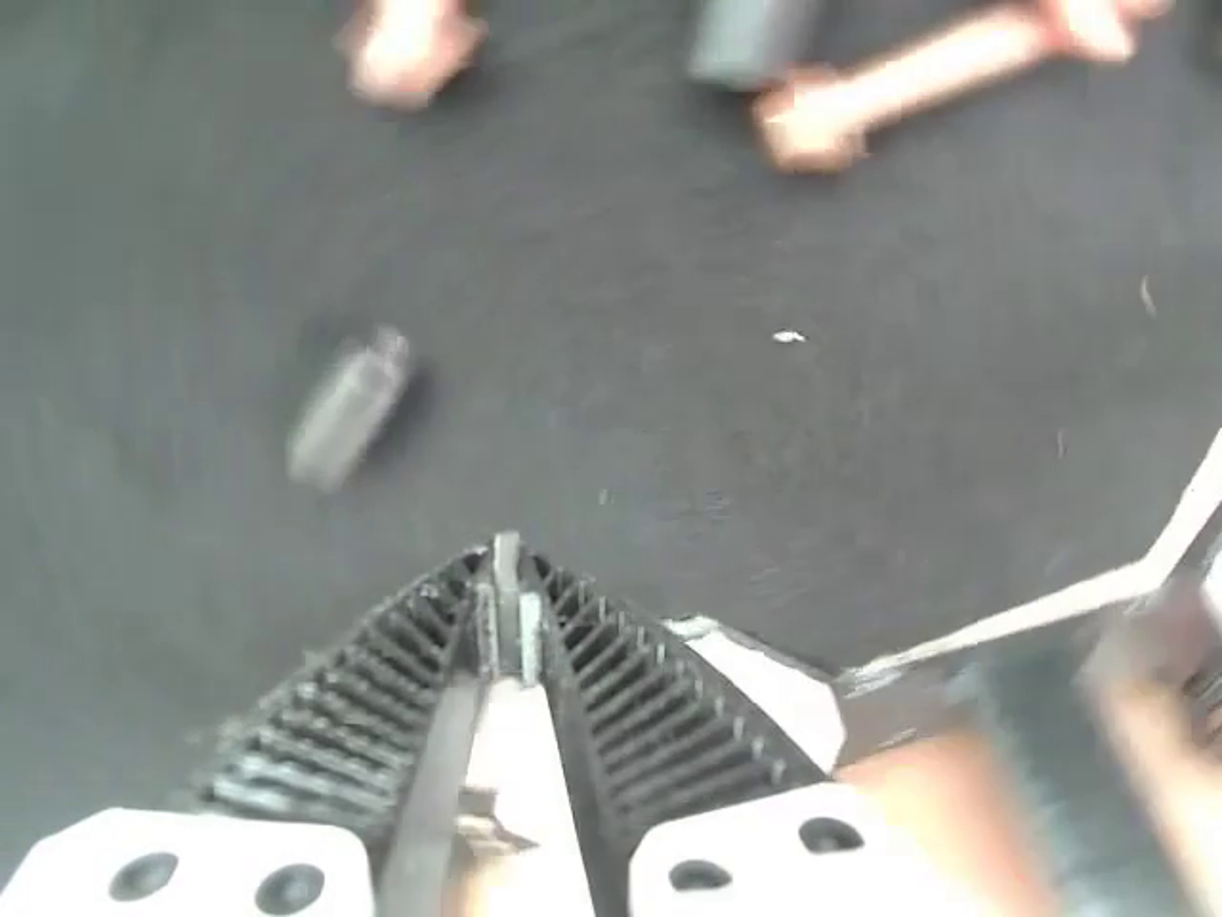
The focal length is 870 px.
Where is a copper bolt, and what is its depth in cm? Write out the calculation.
Location: (409, 46)
Edge pixels: (350, 54), (472, 54)
Span in pixels = 472 - 350 = 122 px
Real span ≈ 2.3 cm
Depth = focal length × real span / span in pixels = 870 × 2.3 / 122 = 16.4 cm
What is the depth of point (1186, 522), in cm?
23.2
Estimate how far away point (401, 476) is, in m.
0.218
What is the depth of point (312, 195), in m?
0.180
